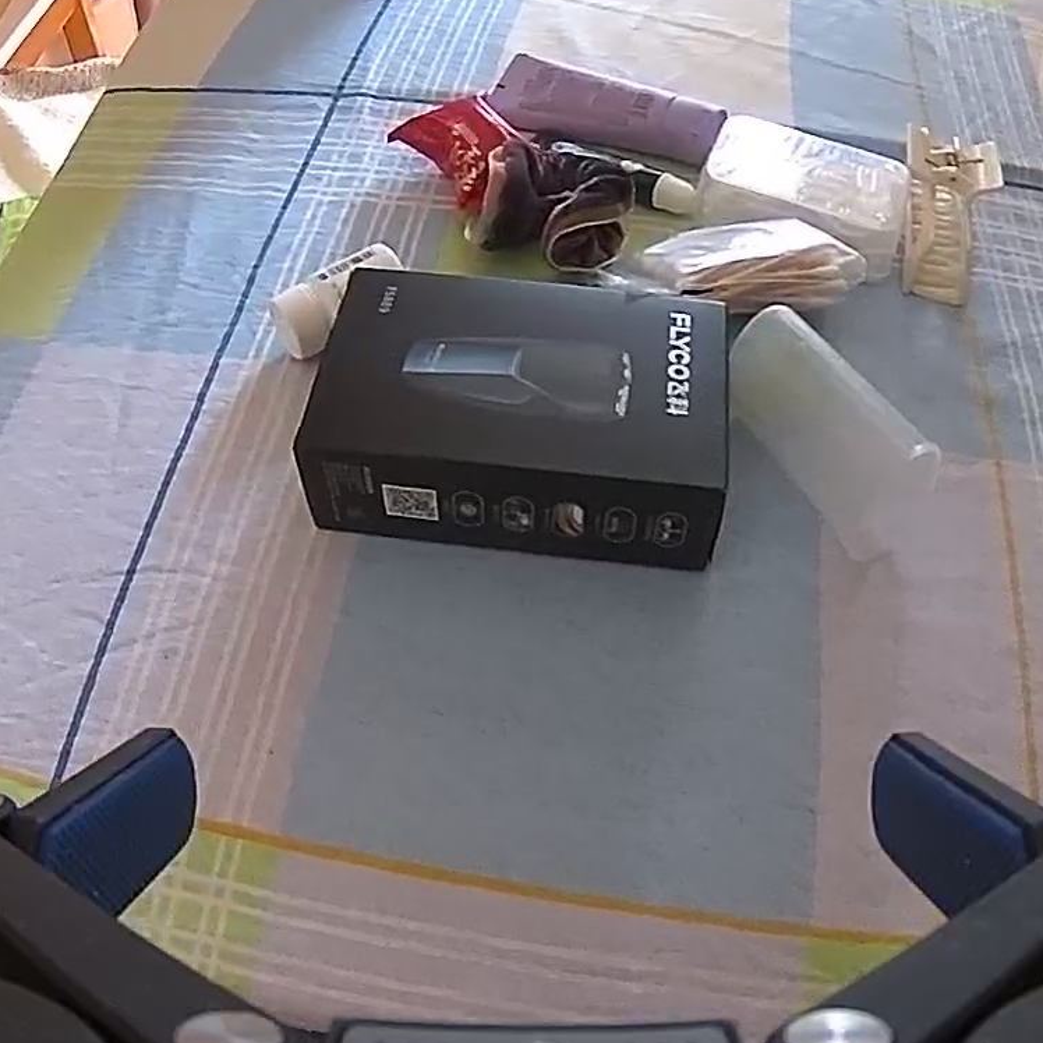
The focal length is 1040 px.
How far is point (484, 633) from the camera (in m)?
0.314
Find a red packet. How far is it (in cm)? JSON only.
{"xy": [459, 140], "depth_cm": 41.6}
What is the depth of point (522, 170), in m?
0.383
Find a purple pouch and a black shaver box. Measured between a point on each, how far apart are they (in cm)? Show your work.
Purple pouch: pixel (605, 101), depth ≈ 44.8 cm
Black shaver box: pixel (515, 425), depth ≈ 30.4 cm
Gap in the image plane ≈ 16.2 cm
Depth gap = 44.8 - 30.4 = 14.4 cm
Distance = √(gap in the image plane² + depth gap²) = √(16.2² + 14.4²) = 21.7 cm
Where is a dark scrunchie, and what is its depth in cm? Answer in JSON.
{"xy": [564, 209], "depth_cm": 37.4}
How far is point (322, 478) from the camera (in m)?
0.311
